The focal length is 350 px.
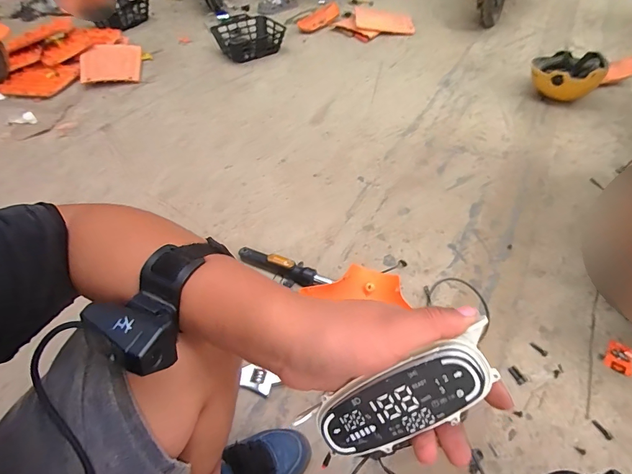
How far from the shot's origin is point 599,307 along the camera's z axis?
0.86 m

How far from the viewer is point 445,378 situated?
0.740 feet

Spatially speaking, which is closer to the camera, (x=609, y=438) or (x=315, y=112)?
(x=609, y=438)

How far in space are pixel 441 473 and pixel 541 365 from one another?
33.1 cm

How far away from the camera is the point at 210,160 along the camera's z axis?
4.006 ft

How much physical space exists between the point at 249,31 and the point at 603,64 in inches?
61.42

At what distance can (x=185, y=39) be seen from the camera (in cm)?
184.3

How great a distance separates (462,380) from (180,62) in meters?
1.87

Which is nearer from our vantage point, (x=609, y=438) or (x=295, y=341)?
(x=295, y=341)

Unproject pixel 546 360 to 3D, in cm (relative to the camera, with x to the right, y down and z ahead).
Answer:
(51.0, 27.4, 77.9)

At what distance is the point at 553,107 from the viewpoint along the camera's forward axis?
56.75 inches

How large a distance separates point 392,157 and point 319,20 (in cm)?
124.7

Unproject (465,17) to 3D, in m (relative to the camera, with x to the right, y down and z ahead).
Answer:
(0.863, -1.272, 2.037)

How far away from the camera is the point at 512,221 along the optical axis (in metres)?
1.04

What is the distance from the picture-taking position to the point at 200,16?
2019mm

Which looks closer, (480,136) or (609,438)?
(609,438)

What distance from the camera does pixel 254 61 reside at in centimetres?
171.3

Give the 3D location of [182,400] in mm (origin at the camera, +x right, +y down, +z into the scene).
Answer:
(-117, 144, 310)

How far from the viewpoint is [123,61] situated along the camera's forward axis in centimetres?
151.9

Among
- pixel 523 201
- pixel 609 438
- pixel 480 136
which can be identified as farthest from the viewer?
pixel 480 136

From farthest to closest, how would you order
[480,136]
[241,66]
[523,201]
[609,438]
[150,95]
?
[241,66], [150,95], [480,136], [523,201], [609,438]

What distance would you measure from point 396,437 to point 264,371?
0.55 meters

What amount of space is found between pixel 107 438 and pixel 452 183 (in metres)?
1.11
